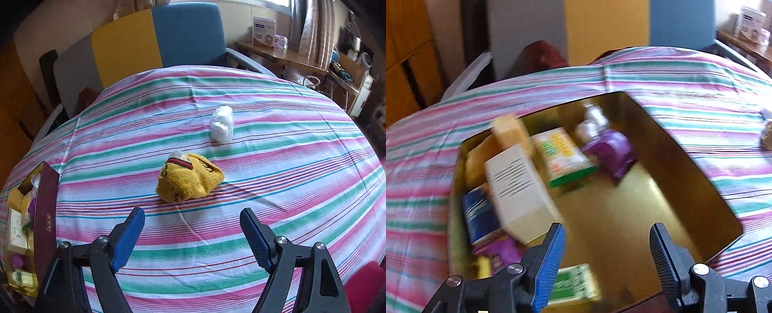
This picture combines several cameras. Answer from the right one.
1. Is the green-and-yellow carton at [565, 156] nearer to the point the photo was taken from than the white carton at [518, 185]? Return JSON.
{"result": false}
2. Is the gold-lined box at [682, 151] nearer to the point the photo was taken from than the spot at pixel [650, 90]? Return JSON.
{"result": true}
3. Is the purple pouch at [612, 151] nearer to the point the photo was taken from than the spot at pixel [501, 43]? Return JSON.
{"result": true}
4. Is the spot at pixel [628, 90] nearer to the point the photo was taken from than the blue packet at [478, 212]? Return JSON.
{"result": false}
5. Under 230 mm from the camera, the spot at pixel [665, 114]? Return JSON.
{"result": false}
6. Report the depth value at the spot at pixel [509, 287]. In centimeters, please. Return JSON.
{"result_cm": 6.3}
